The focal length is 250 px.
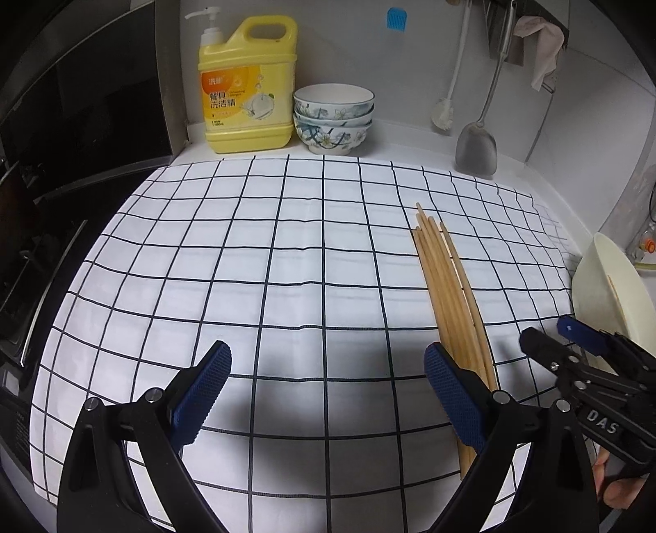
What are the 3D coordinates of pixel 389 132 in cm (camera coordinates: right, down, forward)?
(11.3, -26.0, 39.9)

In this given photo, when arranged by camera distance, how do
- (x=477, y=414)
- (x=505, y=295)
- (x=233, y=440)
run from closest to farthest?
(x=477, y=414), (x=233, y=440), (x=505, y=295)

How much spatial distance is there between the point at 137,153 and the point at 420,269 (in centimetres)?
47.1

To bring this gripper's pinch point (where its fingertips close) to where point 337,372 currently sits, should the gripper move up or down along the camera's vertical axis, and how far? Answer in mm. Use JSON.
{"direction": "down", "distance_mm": 31}

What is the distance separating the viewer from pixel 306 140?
0.324 m

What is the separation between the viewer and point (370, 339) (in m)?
0.176

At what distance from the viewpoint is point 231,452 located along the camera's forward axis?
115 mm

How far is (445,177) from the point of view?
0.319 meters

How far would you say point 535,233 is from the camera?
0.295 m

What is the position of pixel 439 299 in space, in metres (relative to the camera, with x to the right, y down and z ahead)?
(0.096, 0.022, 0.200)

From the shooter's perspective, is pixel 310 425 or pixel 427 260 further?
pixel 427 260

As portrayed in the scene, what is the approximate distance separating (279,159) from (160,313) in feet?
0.778

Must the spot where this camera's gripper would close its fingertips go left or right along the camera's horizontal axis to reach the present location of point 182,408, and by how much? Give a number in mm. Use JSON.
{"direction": "left", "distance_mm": 47}

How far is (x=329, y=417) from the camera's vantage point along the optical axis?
0.453 ft

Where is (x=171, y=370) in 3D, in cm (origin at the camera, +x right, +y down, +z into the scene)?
(-11.0, 6.8, 14.3)

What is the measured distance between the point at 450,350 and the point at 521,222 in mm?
287

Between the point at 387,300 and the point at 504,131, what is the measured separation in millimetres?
506

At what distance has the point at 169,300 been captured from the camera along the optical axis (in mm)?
178

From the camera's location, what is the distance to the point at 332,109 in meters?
0.268

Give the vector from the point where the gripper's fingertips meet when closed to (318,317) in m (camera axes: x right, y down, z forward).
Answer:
(-0.007, -0.003, 0.052)

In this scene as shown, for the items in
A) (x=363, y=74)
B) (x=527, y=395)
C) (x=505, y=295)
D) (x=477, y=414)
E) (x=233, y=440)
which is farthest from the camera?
(x=363, y=74)

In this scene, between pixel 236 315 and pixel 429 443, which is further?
pixel 236 315

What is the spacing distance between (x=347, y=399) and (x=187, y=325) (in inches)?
5.05

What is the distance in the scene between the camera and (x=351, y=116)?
11.08 inches

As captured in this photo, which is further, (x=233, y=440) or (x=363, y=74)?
(x=363, y=74)

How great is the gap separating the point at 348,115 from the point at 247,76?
0.149 m

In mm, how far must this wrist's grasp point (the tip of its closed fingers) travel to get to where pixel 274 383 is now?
53
